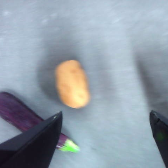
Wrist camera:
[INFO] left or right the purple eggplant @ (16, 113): Left.
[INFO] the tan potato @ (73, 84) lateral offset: 6.4 cm to the left.
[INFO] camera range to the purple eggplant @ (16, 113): 27.2 cm.
